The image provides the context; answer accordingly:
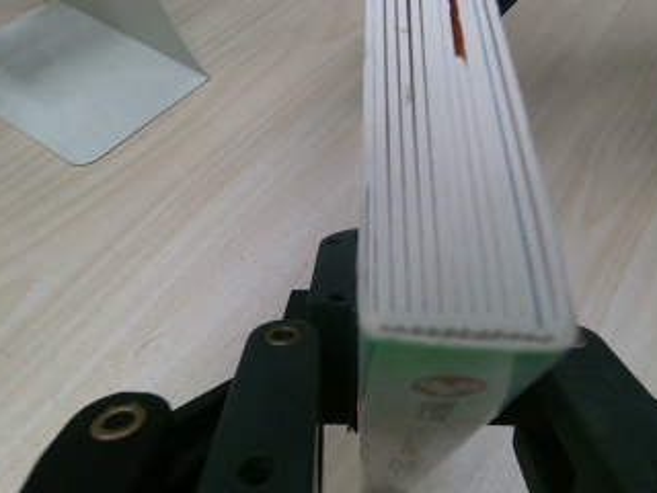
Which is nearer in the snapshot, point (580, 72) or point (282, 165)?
point (282, 165)

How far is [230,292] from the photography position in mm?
181

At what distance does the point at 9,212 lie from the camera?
0.208m

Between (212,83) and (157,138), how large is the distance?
4.9 centimetres

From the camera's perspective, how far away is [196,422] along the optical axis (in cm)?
7.0

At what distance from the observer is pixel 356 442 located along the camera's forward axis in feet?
0.473

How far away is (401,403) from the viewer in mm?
60

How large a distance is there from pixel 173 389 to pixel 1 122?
178 mm

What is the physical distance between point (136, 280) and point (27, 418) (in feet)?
0.190

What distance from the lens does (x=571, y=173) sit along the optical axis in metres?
0.211

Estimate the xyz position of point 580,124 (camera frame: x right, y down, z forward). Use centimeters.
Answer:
(13.6, -6.6, 22.9)

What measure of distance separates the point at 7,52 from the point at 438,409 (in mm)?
321

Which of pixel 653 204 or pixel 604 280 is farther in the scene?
pixel 653 204

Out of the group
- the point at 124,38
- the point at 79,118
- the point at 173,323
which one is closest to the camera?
the point at 173,323

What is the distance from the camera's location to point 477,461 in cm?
14.3

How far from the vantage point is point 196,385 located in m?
0.162

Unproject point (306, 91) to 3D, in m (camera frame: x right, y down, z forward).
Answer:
(-0.011, -0.085, 0.247)
